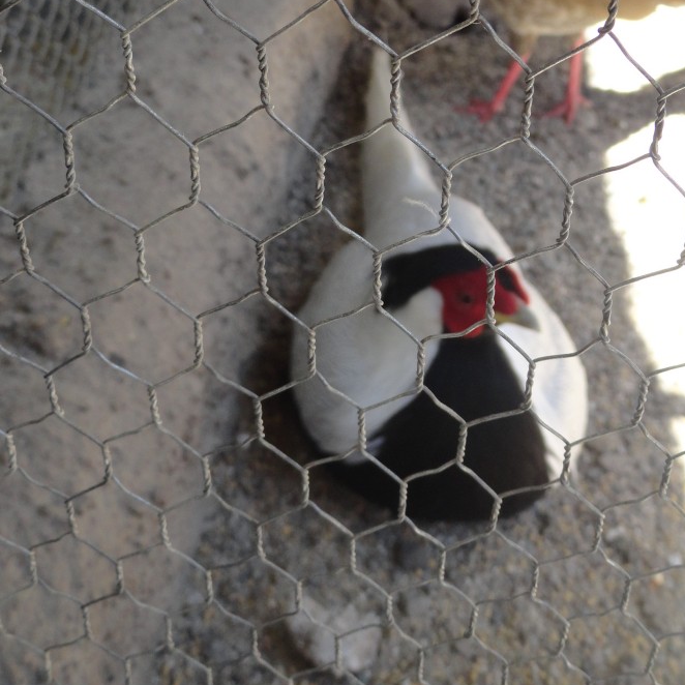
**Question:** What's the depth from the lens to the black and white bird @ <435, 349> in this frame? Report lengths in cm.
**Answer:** 124.1 cm

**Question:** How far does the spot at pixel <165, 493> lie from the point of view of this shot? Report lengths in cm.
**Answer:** 120.2 cm

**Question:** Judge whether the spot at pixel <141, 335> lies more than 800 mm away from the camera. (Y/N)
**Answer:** Y

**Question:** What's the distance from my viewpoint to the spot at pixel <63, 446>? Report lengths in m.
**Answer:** 1.121 m

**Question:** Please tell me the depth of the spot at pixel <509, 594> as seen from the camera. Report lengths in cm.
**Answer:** 124.2 cm

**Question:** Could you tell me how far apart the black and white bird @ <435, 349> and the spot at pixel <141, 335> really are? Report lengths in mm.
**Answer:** 251 mm

